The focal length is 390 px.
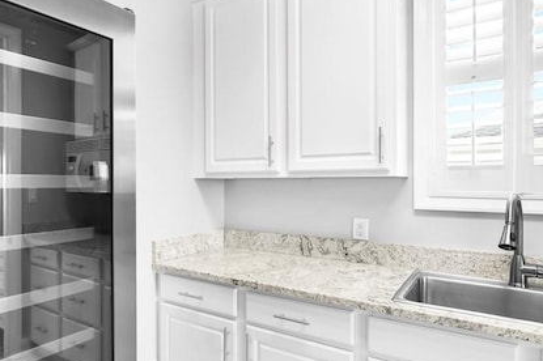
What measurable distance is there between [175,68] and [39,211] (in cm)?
156

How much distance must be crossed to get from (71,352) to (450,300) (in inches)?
62.6

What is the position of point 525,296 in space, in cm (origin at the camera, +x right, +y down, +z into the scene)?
(101, 47, 169)

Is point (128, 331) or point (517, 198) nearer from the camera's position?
point (128, 331)

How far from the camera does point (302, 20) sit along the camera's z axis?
78.2 inches

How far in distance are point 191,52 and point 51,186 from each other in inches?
66.0

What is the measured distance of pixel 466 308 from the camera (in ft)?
5.95

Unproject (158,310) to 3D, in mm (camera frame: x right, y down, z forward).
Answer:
(-597, 686, 1991)

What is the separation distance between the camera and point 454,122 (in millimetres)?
1960

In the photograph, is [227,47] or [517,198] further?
[227,47]

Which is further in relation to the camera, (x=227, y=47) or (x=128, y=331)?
(x=227, y=47)

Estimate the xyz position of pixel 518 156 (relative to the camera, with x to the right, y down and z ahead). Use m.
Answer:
(1.05, -0.10, 1.83)

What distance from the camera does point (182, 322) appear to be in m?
1.89

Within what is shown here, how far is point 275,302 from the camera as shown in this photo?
1.65m

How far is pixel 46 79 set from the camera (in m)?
0.83

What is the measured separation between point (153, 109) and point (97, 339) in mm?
1360

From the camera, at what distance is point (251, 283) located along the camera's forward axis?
1654 mm

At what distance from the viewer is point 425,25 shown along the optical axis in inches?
79.0

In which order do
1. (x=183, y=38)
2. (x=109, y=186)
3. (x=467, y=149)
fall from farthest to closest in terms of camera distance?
(x=183, y=38)
(x=467, y=149)
(x=109, y=186)

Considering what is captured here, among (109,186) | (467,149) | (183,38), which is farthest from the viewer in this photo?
(183,38)

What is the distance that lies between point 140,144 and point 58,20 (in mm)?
1146

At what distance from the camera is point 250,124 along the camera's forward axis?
7.02ft

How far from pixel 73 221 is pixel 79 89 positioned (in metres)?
0.31
